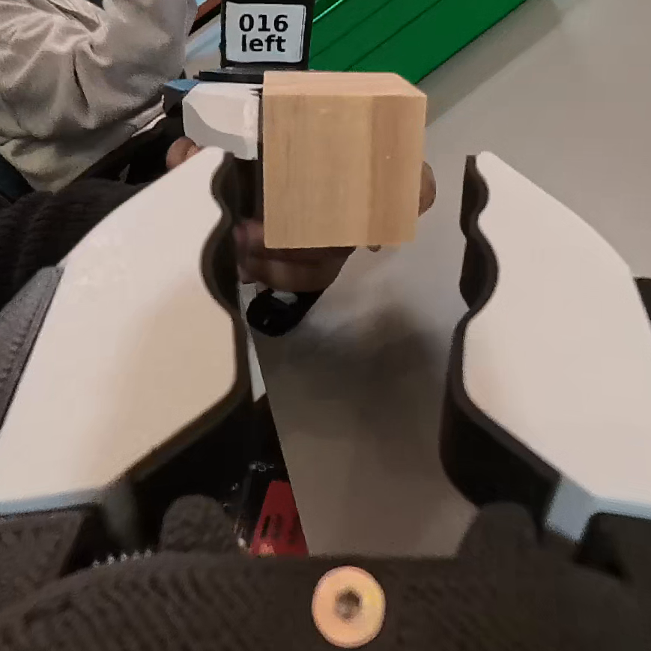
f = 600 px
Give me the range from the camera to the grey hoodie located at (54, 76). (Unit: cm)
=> 92.4
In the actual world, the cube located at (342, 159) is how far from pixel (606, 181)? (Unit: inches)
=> 8.4
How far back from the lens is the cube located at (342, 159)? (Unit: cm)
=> 13.5
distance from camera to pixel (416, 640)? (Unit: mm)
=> 55
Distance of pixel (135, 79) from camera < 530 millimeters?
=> No
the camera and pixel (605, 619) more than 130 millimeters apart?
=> No
